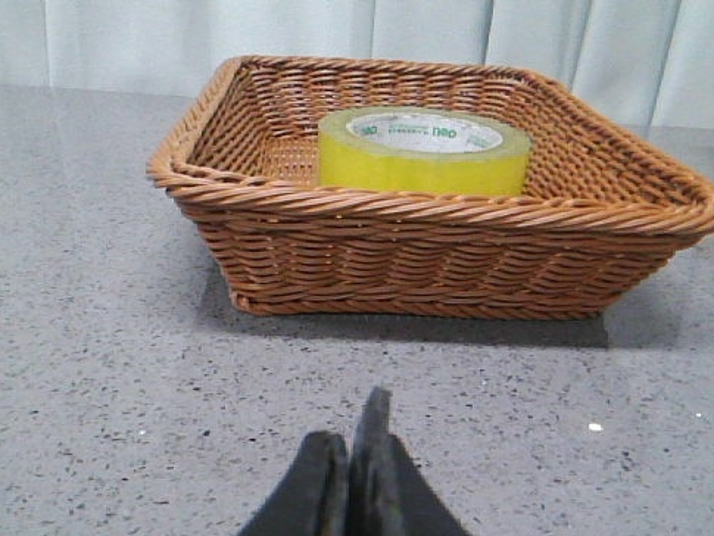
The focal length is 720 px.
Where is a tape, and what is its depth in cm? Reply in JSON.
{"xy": [384, 147], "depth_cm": 34.4}
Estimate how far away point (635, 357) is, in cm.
31.1
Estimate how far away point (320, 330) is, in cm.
31.2
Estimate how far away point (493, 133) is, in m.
0.389
